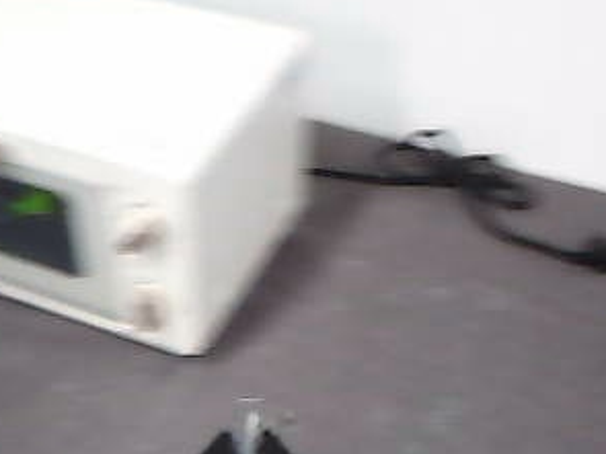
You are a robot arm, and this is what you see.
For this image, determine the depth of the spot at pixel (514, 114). Around 90.0 cm.
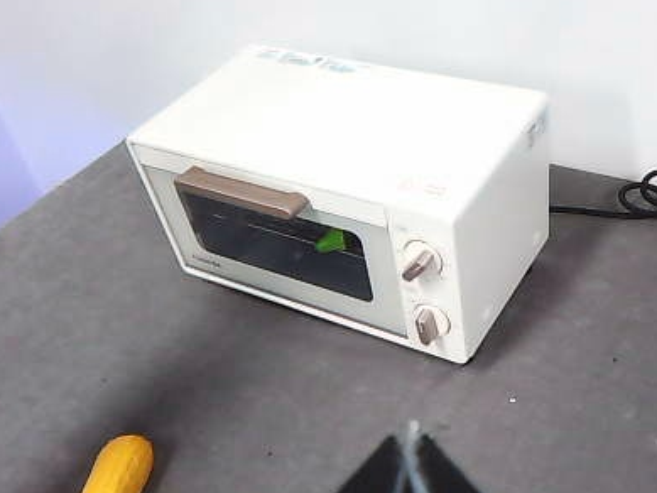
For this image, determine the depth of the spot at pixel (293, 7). Around 101.6 cm.
